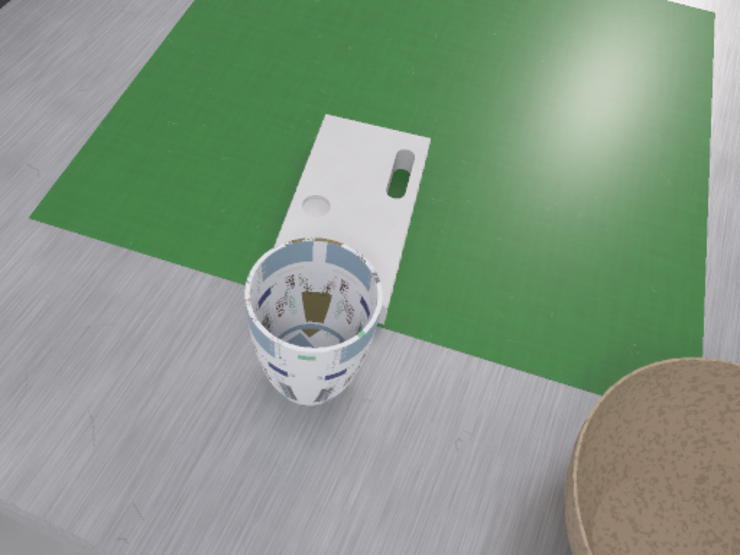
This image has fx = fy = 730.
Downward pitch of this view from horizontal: 55°
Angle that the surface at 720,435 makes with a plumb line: 30°
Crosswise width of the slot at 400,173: 1.1 cm
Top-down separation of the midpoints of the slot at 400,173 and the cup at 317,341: 12.2 cm
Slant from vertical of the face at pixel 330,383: 7°
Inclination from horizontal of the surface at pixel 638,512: 0°
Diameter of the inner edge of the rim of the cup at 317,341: 5.2 cm
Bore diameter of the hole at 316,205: 1.5 cm
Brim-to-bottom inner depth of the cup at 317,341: 6.2 cm
